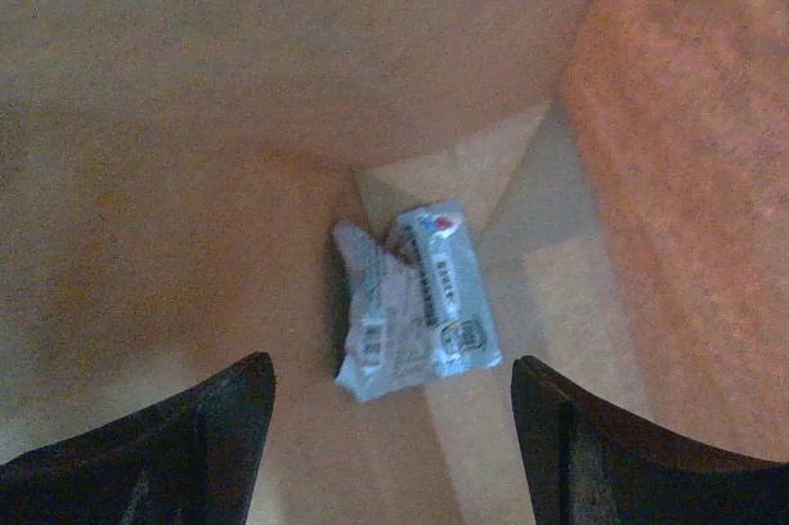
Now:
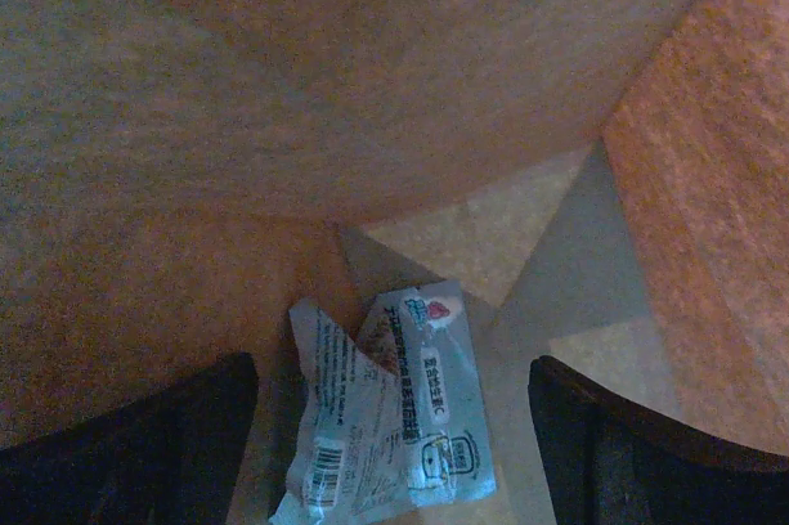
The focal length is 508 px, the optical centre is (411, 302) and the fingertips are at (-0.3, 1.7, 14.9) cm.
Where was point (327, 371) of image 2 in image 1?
[365, 269]
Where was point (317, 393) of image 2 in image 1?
[360, 285]
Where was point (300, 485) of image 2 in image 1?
[355, 351]
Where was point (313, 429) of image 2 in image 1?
[360, 311]
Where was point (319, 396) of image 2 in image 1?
[362, 288]
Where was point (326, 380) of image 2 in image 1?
[365, 276]
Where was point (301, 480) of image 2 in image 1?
[356, 347]
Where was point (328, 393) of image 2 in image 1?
[368, 285]
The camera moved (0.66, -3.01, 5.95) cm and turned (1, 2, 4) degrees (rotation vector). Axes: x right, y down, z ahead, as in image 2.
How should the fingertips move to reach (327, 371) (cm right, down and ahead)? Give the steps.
Match in image 1: (365, 269)
Lens distortion: small
With the camera's turn undone = (365, 269) rotated by (-1, -2, -4) degrees = (345, 282)
Parallax in y = 282 - 371 = -89 px
Pixels from centre = 282 - 302 = -20 px
Depth = (focal length * move down - pixels from centre * move ahead) / parallax = (508 * (-3.01) - (-20) * 5.95) / (-89) = (-1529.08 - (-119)) / (-89) = -1410.08 / (-89) = 15.8 cm
Right of the camera = (x - centre x) * depth / focal length = (327 - 411) * 15.8 / 508 = -2.6 cm
Down from the camera = (y - centre y) * depth / focal length = (371 - 302) * 15.8 / 508 = 2.1 cm
Offset = (right, down, depth) - fingertips = (-2.6, 2.1, 15.8) - (-0.3, 1.7, 14.9) = (-2.3, 0.4, 0.9) cm
Is that point where the fingertips would close? maybe
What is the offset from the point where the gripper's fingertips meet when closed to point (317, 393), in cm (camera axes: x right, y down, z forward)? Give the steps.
Match in image 1: (360, 285)
Lens distortion: small
With the camera's turn undone = (360, 285) rotated by (-1, -2, -4) degrees = (341, 298)
Parallax in y = 298 - 393 = -95 px
Pixels from centre = 298 - 302 = -4 px
Depth = (focal length * move down - pixels from centre * move ahead) / parallax = (508 * (-3.01) - (-4) * 5.95) / (-95) = (-1529.08 - (-23.8)) / (-95) = -1505.28 / (-95) = 15.8 cm
Right of the camera = (x - centre x) * depth / focal length = (317 - 411) * 15.8 / 508 = -2.9 cm
Down from the camera = (y - centre y) * depth / focal length = (393 - 302) * 15.8 / 508 = 2.8 cm
Offset = (right, down, depth) - fingertips = (-2.9, 2.8, 15.8) - (-0.3, 1.7, 14.9) = (-2.6, 1.1, 0.9) cm
Is that point where the fingertips would close? maybe
